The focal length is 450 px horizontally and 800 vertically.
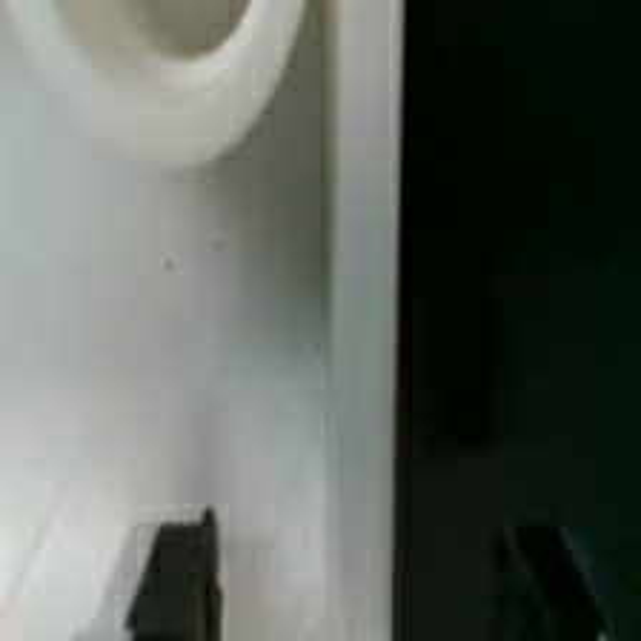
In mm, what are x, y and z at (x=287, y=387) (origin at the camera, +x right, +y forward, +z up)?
(-7, 84, -8)

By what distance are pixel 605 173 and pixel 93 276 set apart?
9.2cm

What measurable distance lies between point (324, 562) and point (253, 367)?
2.8cm

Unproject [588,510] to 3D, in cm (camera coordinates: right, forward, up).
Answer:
(5.6, 9.7, -2.3)

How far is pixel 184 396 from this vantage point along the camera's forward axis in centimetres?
8.4

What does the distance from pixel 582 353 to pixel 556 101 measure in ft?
0.095

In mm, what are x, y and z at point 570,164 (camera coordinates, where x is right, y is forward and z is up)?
(44, 82, 15)

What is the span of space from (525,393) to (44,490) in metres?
0.094

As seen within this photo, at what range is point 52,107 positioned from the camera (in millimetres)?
72

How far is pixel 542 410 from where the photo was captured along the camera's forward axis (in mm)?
91

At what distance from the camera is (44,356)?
0.264 feet

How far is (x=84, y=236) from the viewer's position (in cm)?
7.6

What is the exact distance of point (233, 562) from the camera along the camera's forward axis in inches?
3.60

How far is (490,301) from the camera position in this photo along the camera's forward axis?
86 mm

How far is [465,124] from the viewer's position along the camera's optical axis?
0.080 metres

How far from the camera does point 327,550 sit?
0.092m

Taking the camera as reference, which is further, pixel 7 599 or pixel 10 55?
pixel 7 599

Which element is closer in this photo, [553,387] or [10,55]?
[10,55]
